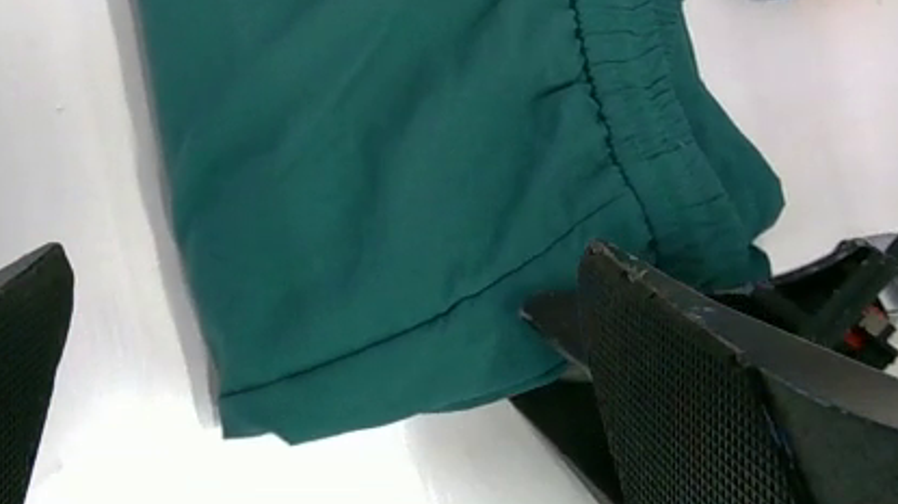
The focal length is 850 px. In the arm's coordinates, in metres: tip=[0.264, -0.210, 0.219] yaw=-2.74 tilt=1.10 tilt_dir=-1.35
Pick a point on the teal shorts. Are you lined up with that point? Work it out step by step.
Teal shorts: at (358, 195)
Spot straight below the gripper: (162, 293)
Offset right in the picture: about 0.069 m
Offset up in the picture: about 0.037 m
Picture right, in the arm's axes = (cos(yaw), sin(yaw)) = (cos(-2.74), sin(-2.74)) = (-0.920, -0.391)
Picture up, in the arm's axes = (-sin(yaw), cos(yaw)) = (0.391, -0.920)
Move = offset right * picture right + offset up * picture up = 0.069 * (-0.920, -0.391) + 0.037 * (0.391, -0.920) = (-0.049, -0.061) m
Target = tip + move = (0.264, -0.210) + (-0.049, -0.061) = (0.215, -0.271) m
Length of the move = sqrt((-0.049)^2 + (-0.061)^2) = 0.078 m
Lined up (within 0.02 m)? 0.078 >= 0.02, so no
